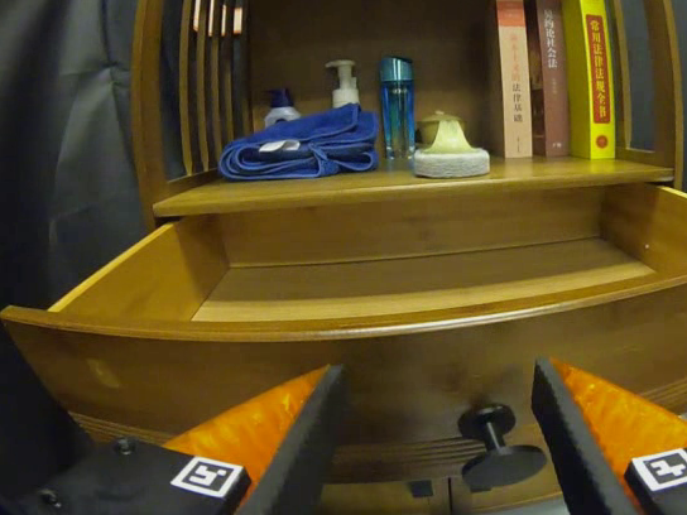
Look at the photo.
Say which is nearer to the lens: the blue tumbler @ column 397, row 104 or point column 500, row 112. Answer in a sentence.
Point column 500, row 112 is closer.
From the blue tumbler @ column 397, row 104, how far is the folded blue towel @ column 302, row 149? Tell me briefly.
26.4 cm
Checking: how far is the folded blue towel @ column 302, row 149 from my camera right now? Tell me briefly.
Roughly 49.8 cm.
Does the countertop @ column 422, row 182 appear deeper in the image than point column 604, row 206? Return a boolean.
False
